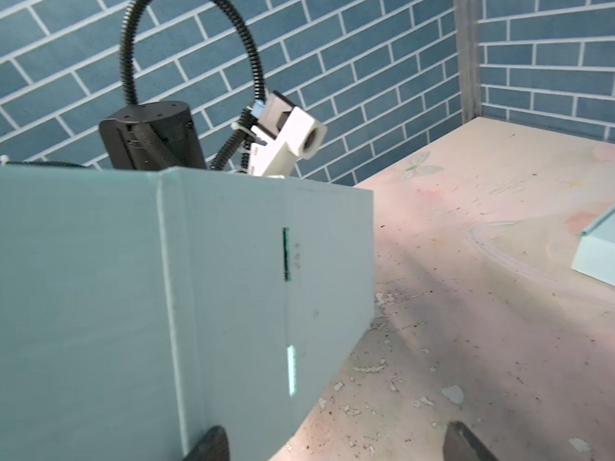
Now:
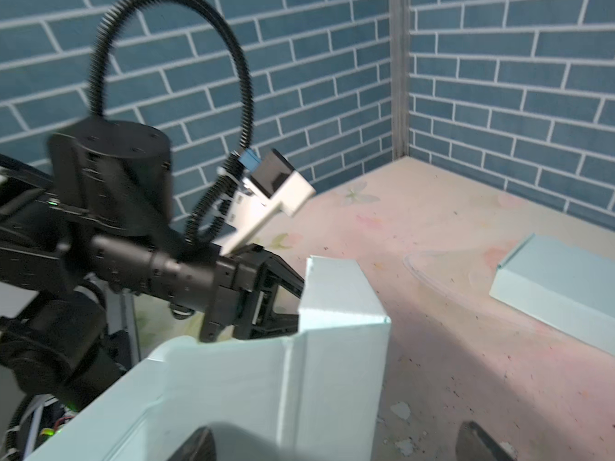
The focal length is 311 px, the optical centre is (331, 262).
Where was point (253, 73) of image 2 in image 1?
[303, 56]
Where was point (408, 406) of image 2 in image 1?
[462, 390]
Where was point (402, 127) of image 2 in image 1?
[472, 85]
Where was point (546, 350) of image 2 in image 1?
out of view
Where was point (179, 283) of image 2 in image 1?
moved
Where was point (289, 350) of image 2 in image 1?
moved
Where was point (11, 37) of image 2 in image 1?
[104, 66]
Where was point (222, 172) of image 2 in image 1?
moved
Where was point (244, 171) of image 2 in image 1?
moved
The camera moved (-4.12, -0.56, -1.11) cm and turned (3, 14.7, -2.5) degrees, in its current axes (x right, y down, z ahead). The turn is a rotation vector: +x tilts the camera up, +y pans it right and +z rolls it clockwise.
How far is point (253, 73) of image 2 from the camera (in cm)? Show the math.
In image 1: (303, 56)
Lens distortion: small, but non-square pixels can throw off triangulation
Estimated depth ≈ 61.5 cm
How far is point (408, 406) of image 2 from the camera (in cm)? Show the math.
In image 1: (462, 390)
Lens distortion: small, but non-square pixels can throw off triangulation
Estimated depth ≈ 34.1 cm
